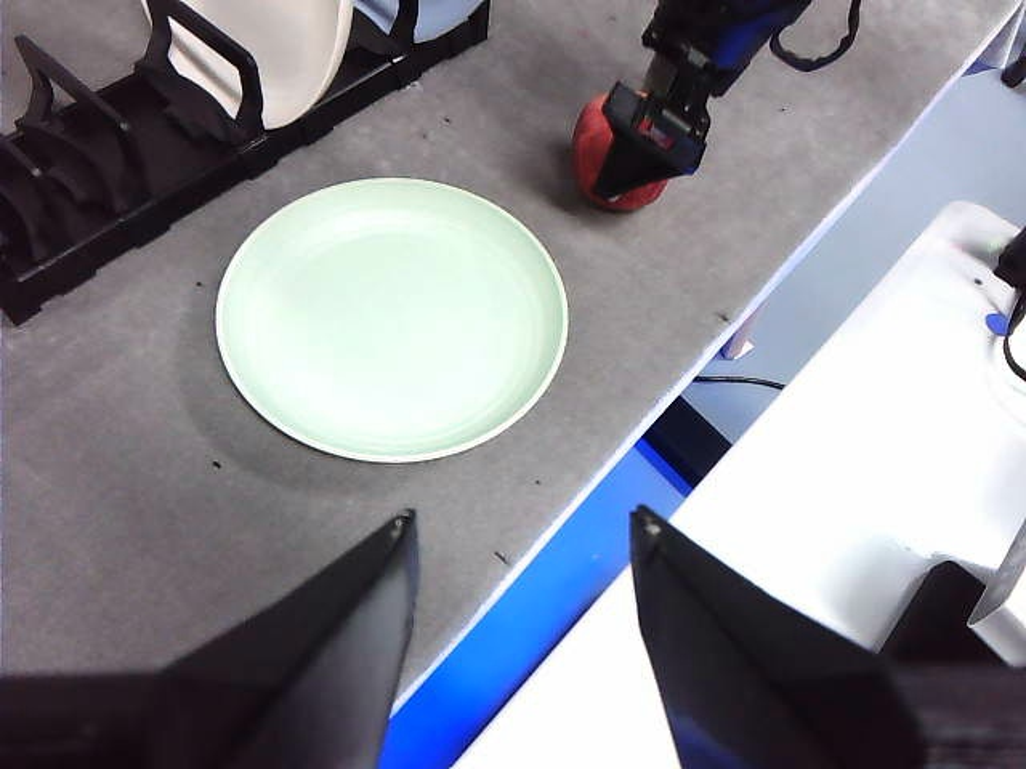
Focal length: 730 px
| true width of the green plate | 19.8 centimetres |
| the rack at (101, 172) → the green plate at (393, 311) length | 19.4 centimetres |
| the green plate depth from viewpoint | 44.2 centimetres |
